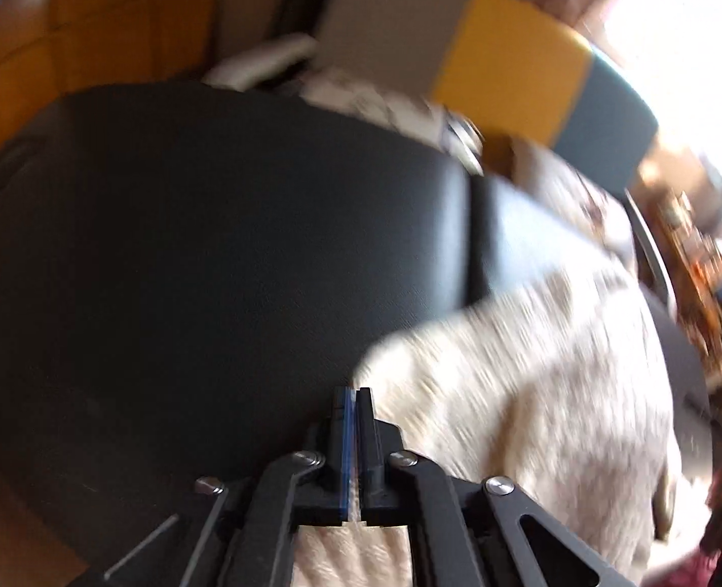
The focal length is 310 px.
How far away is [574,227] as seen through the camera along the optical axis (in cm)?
38.0

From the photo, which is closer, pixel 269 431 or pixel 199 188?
pixel 269 431

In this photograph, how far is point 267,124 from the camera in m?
0.332

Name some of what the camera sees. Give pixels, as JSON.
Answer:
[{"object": "sweater", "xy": [527, 387]}]

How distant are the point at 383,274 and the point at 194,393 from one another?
0.557 feet

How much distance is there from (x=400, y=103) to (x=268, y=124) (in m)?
0.428

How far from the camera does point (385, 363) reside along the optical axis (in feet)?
0.692

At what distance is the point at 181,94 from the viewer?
1.131ft

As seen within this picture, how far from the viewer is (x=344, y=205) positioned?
0.286 meters

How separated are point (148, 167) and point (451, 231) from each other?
32.9 centimetres

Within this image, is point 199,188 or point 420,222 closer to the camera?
point 199,188

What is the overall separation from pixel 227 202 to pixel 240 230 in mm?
39

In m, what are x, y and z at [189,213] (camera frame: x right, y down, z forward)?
(-0.150, -0.073, 0.239)

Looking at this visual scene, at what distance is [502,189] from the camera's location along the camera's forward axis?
384 millimetres

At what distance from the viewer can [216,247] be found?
0.749 feet

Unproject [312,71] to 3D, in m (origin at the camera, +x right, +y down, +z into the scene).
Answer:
(-0.116, -0.568, 0.642)

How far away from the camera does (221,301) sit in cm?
20.8

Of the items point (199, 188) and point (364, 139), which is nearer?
point (199, 188)
